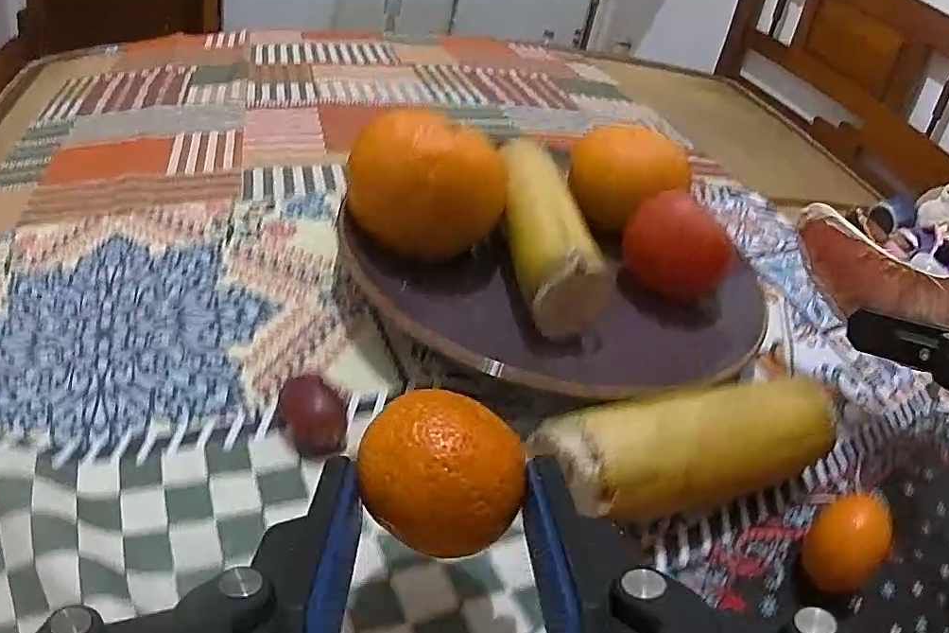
**the tomato at (x=677, y=244) or the checked cloth at (x=86, y=531) nearer to camera**
checked cloth

**the dark plate at (x=502, y=323) or the corn cob at (x=691, y=446) nearer to camera**
corn cob

**the small tangerine at (x=847, y=540) or the orange at (x=442, y=471) nearer to camera**
orange

**Could a parallel gripper set to 2 centimetres close around the orange at (x=442, y=471)? Return a boolean.**
false

